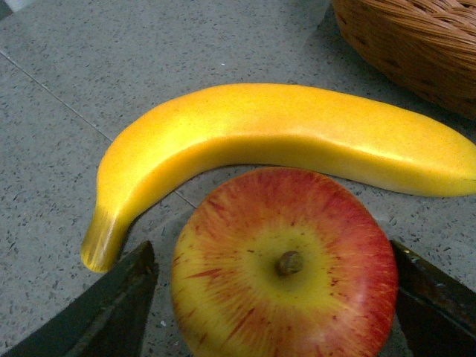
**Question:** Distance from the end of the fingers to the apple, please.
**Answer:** 2.4cm

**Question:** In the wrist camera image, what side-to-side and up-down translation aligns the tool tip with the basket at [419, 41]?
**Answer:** 7.0cm to the right, 5.9cm up

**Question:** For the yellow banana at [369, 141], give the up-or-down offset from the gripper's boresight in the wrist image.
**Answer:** 1.9cm up

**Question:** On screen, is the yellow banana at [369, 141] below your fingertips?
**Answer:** no

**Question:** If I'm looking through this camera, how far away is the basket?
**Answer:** 12.8cm

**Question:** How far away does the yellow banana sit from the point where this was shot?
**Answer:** 13.2cm

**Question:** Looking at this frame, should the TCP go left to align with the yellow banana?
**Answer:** no

